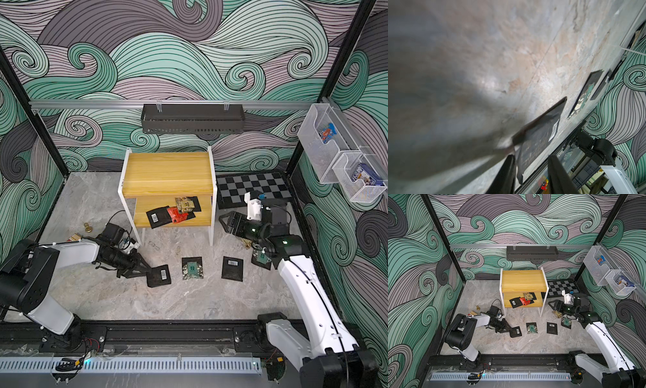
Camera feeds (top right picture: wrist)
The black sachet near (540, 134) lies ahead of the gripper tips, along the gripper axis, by 25mm.
